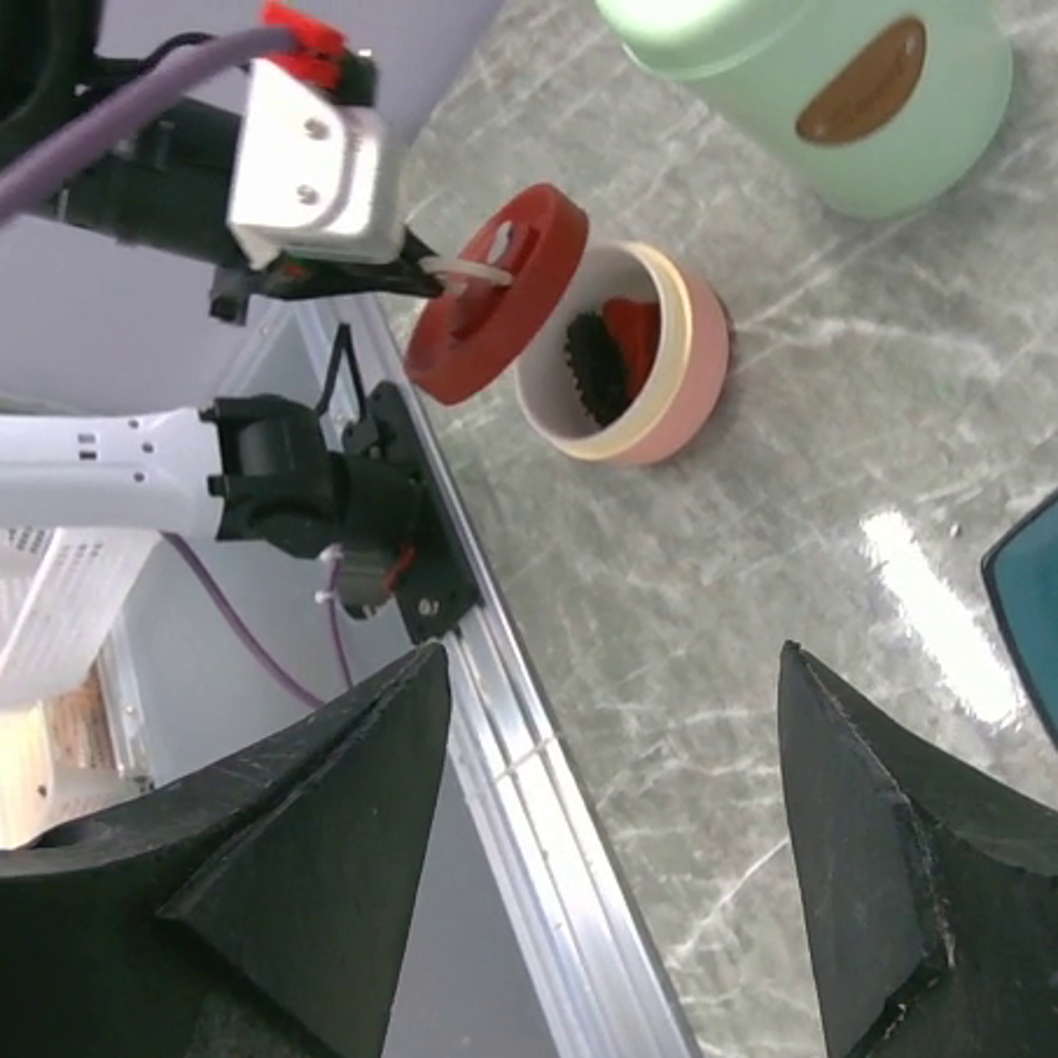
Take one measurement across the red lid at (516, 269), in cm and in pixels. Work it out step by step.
Actual span ~ 10.9 cm
Edges: (425, 391), (568, 201)
Apparent span = sqrt((568 - 425)**2 + (391 - 201)**2) = 238 px
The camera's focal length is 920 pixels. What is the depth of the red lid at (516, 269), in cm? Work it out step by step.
Depth = focal length * actual span / apparent span = 920 * 10.9 / 238 = 42.1 cm
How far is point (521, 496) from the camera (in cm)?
58.6
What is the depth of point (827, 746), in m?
0.107
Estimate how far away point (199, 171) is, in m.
0.321
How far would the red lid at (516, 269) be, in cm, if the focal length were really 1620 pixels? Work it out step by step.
Depth = focal length * actual span / apparent span = 1620 * 10.9 / 238 = 74.2 cm
